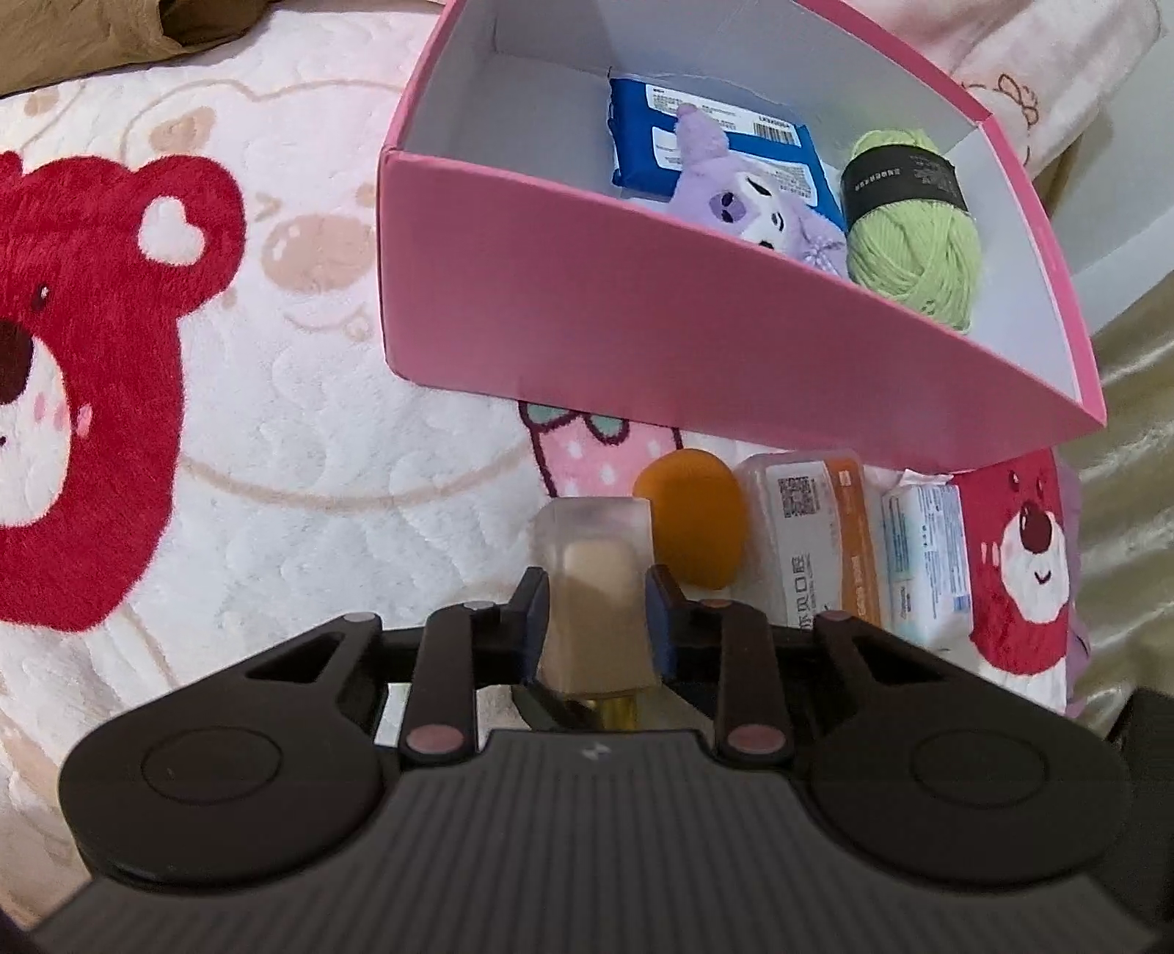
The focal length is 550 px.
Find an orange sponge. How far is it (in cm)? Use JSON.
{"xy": [695, 494], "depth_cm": 18.1}
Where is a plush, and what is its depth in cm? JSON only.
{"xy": [727, 194], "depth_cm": 20.5}
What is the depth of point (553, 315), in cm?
13.3
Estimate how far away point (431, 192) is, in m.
0.09
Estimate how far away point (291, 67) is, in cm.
19.4
